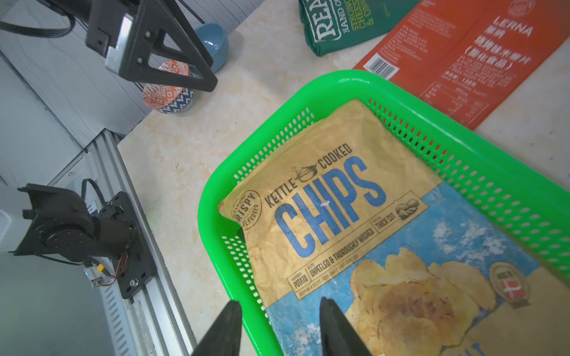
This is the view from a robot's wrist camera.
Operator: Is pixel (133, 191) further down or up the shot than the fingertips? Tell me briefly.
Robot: Pixel (133, 191) is further up in the shot.
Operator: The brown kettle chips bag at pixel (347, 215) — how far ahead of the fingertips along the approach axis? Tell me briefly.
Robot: 4 inches.
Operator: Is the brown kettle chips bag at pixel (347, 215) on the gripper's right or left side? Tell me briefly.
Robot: Right, as far as I can tell.
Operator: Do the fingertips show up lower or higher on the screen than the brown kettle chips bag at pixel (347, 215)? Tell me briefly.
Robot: The fingertips are lower in the photo.
